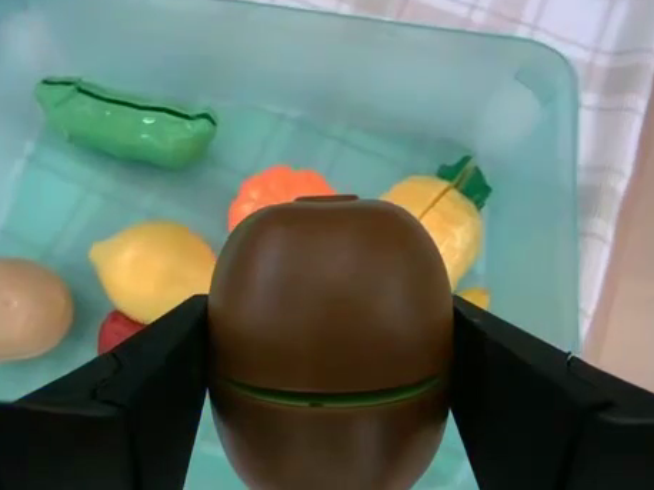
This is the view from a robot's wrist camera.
Prompt: An arrow drawn on the photo from the green pod to the tupperware points which way horizontally, right or left?
Response: Right.

Prompt: Suppose the green pod is to be moved into the tupperware's column of the photo. Is the needed shift toward the right?
Response: Yes.

